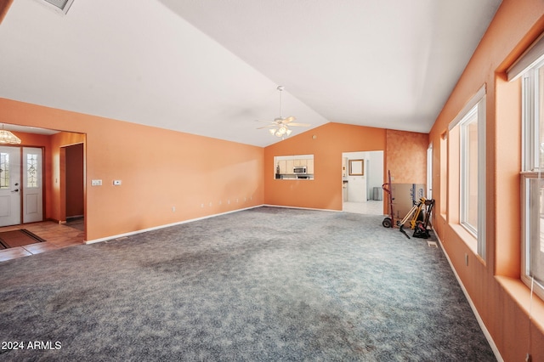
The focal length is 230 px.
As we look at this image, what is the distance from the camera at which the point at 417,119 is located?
5.31 meters

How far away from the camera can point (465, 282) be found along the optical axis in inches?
103

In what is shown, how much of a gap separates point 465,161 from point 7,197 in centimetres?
1028

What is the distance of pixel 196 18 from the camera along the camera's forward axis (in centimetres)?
261

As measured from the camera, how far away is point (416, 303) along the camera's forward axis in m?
2.43

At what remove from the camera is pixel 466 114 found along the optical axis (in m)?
2.73

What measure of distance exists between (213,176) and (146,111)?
3.07m

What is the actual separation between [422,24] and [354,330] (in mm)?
2654

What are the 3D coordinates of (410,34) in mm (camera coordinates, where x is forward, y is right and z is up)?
(2125, 1259, 1328)

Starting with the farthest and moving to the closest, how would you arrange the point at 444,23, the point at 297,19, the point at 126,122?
the point at 126,122 → the point at 297,19 → the point at 444,23

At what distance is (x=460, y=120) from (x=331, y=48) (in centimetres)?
192

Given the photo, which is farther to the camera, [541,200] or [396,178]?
[396,178]

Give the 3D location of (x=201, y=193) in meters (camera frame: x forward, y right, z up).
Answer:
(7.26, -2.20, -0.38)

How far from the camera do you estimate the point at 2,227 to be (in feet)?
20.0

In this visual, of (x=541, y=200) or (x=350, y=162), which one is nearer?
(x=541, y=200)

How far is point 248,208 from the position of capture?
30.5 ft

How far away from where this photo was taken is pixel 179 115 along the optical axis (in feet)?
18.4

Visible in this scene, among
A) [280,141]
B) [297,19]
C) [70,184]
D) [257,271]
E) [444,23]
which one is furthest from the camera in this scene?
[280,141]

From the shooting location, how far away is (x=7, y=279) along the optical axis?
3.08 meters

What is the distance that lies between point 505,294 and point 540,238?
44 cm

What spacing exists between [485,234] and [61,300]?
4.25 metres

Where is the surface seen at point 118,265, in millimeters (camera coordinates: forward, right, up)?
(3539, -2315, -1276)

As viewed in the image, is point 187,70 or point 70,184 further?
point 70,184
